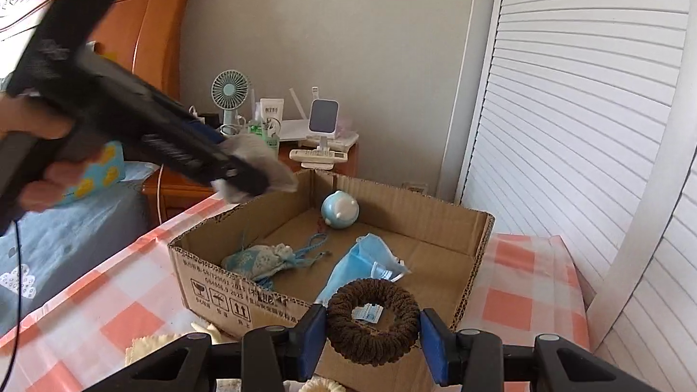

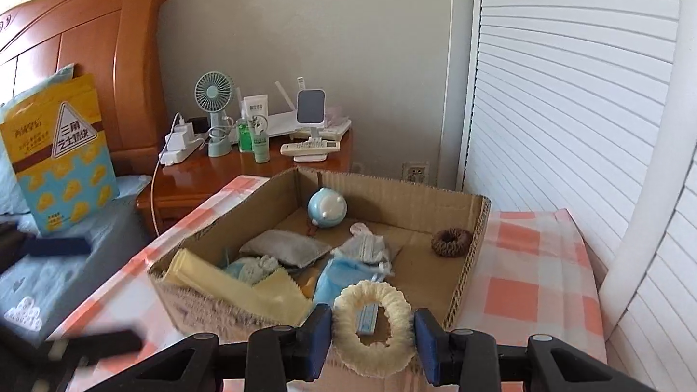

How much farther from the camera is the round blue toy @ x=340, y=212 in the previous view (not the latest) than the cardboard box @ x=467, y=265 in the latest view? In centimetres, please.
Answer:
15.3 centimetres.
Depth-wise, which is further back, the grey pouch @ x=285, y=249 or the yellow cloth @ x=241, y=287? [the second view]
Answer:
The grey pouch.
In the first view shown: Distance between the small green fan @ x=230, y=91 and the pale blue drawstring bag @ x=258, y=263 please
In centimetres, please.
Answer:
62.7 centimetres.
